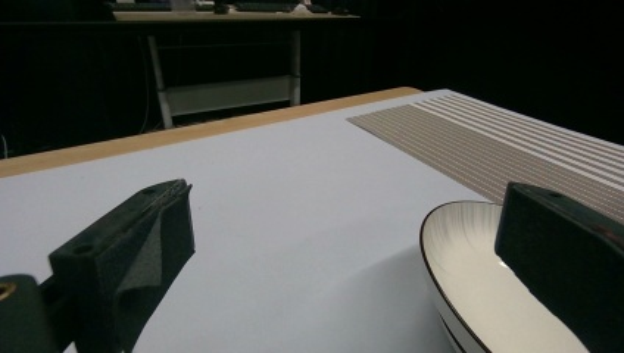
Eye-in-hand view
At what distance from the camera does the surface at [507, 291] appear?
23.2 centimetres from the camera.
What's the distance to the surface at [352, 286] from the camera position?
Roughly 24.1 centimetres from the viewpoint.
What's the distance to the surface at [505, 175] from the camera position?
I'd estimate 38.7 centimetres.
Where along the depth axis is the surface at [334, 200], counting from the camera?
The depth is 33.2 centimetres.
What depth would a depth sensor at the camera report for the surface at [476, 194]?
Estimated at 35.0 centimetres.
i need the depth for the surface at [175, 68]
It's 154.3 centimetres away.
